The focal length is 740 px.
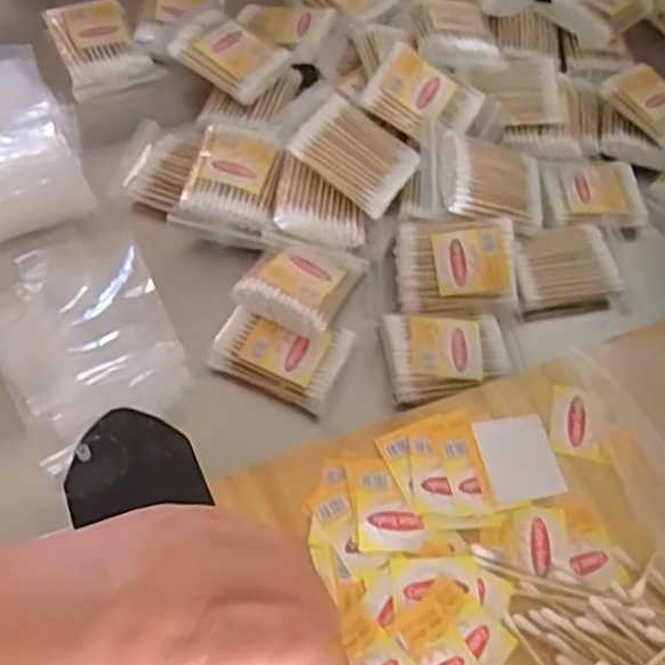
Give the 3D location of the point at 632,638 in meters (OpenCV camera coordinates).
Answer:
(0.135, 0.137, 0.333)

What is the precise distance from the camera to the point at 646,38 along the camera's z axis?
2.119ft

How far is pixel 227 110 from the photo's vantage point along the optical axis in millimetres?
522

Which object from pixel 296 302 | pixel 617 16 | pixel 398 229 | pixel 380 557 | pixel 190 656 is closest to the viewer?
pixel 190 656

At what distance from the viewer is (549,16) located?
60.2cm

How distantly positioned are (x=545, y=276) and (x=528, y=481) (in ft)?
0.54

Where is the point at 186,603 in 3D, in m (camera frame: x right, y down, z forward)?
(-0.042, 0.078, 0.212)

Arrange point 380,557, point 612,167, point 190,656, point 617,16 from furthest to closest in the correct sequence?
point 617,16
point 612,167
point 380,557
point 190,656

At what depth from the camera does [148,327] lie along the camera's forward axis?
16.07 inches

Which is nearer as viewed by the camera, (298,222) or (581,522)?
(581,522)

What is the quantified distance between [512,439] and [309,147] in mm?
220

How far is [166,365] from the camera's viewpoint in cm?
39.9

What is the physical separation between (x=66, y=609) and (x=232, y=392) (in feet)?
0.78

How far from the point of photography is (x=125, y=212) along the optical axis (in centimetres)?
48.5

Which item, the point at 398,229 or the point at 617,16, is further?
the point at 617,16

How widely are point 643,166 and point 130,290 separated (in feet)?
1.25

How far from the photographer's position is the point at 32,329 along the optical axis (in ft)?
1.34

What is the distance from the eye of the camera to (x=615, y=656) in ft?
1.06

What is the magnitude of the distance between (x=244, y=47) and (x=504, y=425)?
12.79 inches

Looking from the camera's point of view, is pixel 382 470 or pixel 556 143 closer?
pixel 382 470

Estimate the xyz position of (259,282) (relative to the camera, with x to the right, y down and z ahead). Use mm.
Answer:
(-42, -29, 427)

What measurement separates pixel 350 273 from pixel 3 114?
24.6 cm

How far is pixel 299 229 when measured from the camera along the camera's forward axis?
1.476 ft
